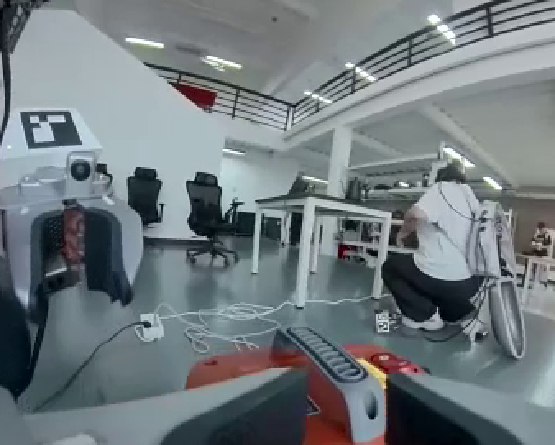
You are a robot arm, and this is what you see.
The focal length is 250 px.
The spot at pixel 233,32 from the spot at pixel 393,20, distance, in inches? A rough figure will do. It's about 167 inches.
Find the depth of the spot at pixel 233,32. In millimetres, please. 6210 millimetres, roughly.
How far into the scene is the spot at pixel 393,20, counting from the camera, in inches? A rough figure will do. Depth: 159 inches.
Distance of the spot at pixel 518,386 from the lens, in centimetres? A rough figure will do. It's roughly 55 centimetres from the lens.
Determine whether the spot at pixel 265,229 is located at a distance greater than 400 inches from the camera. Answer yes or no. No
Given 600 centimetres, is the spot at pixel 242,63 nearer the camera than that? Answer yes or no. No
